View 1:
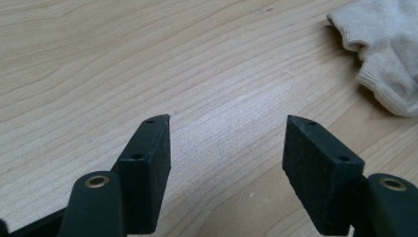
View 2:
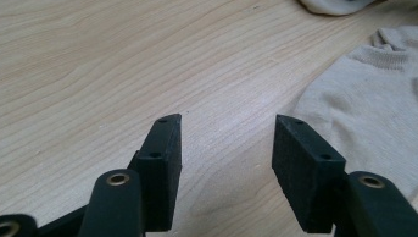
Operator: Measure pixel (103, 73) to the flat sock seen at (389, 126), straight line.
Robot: 188 mm
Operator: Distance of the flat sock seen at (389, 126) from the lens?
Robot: 165 mm
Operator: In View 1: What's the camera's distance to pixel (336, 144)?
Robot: 78 mm
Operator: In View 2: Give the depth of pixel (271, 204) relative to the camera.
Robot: 136 mm
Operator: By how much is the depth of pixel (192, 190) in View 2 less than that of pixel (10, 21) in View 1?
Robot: 36 mm
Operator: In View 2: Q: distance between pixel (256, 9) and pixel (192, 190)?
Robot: 166 mm
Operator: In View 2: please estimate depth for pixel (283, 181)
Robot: 96 mm
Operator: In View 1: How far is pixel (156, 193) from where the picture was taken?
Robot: 78 mm
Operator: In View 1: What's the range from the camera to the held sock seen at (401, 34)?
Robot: 173 mm
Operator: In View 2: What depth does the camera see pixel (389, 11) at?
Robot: 231 mm
